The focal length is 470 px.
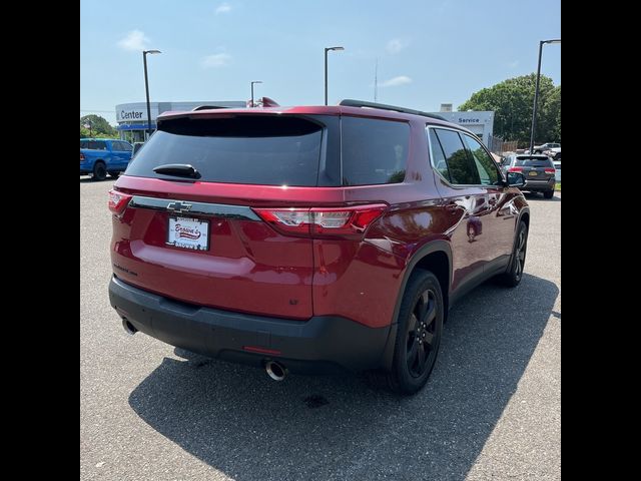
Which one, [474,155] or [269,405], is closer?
[269,405]

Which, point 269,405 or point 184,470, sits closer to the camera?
point 184,470

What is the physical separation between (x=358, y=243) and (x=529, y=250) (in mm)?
6339

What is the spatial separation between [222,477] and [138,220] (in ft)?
4.82

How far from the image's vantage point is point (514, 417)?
9.26ft

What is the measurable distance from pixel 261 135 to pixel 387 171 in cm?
75

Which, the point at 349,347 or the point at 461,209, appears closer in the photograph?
the point at 349,347

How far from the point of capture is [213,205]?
7.88 ft

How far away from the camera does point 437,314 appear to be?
3215 mm

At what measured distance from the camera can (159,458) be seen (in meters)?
2.43

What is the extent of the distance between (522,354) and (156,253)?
112 inches

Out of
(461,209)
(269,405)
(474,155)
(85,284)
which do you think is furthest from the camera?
(85,284)

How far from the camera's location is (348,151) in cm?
245

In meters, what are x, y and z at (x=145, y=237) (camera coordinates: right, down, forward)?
(-1.01, -0.01, 2.73)

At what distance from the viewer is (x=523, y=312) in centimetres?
468

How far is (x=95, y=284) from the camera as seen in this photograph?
5449 millimetres

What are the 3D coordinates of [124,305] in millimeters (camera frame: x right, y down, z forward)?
(-1178, 389, 2828)

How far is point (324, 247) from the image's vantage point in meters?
2.24

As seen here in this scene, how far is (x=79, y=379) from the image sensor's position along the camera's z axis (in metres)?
2.94

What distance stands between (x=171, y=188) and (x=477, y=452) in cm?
217

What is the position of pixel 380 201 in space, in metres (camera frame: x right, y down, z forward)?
(0.32, -0.20, 2.49)

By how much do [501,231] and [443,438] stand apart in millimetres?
2574

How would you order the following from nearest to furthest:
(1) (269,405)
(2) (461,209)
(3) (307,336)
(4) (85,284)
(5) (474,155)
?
1. (3) (307,336)
2. (1) (269,405)
3. (2) (461,209)
4. (5) (474,155)
5. (4) (85,284)
